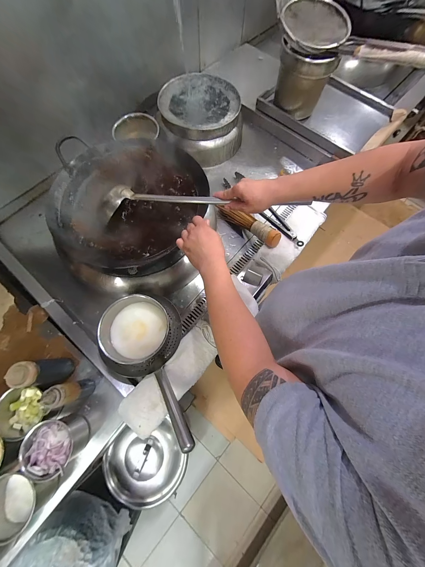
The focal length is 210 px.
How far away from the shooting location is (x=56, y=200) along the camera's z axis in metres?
0.57

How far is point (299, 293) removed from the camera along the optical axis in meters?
0.34

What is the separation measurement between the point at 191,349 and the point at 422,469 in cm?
51.2

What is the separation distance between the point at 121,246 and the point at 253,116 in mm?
884

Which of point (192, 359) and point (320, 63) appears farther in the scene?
point (320, 63)

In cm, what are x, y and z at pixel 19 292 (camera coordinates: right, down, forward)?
(-62.9, 2.9, 67.1)

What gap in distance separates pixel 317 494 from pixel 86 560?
0.92 m

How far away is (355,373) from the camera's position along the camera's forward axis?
0.18m

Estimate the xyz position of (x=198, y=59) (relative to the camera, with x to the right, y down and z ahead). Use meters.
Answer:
(-0.065, -1.060, 0.975)

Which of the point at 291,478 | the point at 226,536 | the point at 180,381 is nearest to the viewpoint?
the point at 291,478

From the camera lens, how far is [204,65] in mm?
1018

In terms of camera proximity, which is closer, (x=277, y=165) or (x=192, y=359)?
(x=192, y=359)

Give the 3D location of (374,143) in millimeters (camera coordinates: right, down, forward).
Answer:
(645, -558, 821)

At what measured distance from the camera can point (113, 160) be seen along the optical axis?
62.7 centimetres

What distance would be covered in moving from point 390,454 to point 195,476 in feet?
4.54

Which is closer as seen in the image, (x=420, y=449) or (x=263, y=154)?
(x=420, y=449)

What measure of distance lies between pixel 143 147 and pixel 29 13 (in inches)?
15.67

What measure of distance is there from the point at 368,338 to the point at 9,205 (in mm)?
1107

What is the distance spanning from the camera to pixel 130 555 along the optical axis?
1039mm

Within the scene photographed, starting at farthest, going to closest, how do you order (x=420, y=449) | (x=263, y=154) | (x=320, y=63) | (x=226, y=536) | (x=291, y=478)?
(x=226, y=536) → (x=263, y=154) → (x=320, y=63) → (x=291, y=478) → (x=420, y=449)

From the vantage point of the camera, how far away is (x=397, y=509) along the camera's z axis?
0.385 ft

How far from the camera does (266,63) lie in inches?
42.09

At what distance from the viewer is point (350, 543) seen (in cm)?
13.0
